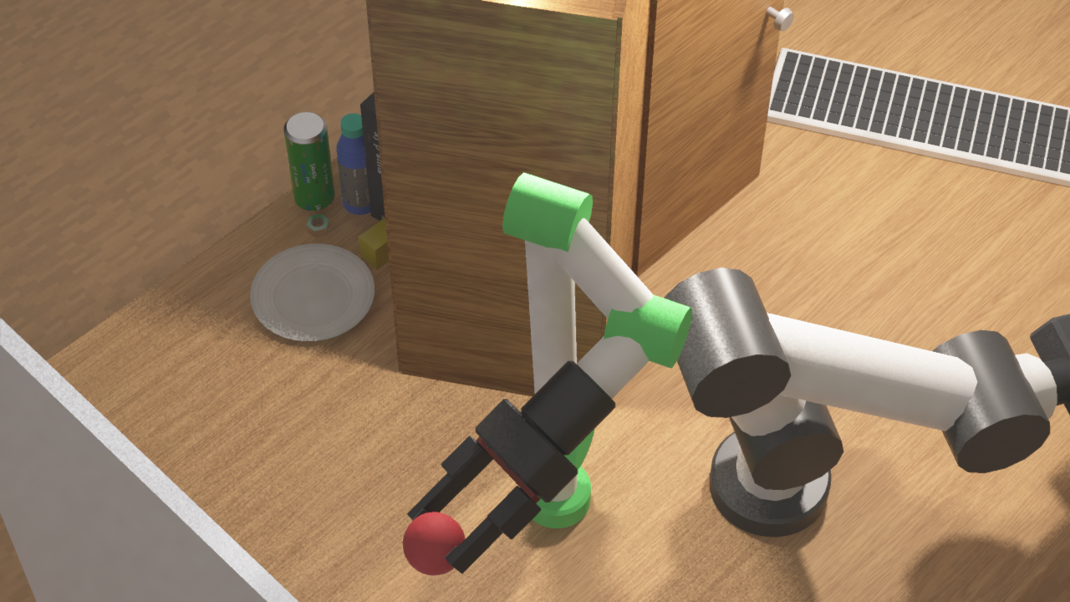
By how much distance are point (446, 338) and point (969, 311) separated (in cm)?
64.7

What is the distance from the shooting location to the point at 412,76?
6.181 ft

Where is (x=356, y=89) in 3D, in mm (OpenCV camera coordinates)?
(-360, -427, 3879)

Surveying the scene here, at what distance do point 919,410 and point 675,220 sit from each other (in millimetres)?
497

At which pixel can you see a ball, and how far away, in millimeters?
[431,543], 1706 millimeters

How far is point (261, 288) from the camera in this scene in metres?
2.352

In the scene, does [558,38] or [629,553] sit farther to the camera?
[629,553]

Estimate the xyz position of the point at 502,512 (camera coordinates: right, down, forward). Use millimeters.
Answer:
(-28, 187, 1699)

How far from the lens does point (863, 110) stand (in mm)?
2533

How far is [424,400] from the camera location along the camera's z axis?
7.433 ft

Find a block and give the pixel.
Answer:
(374, 245)

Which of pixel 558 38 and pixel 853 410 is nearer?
pixel 558 38

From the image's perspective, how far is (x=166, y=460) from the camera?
2.213 m

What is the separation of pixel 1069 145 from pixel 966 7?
29.2 centimetres

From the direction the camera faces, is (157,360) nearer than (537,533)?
No

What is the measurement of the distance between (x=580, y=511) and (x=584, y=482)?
34 millimetres

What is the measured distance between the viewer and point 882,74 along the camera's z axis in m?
2.578

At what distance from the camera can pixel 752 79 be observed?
2300 millimetres

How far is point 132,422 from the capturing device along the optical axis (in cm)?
224.5
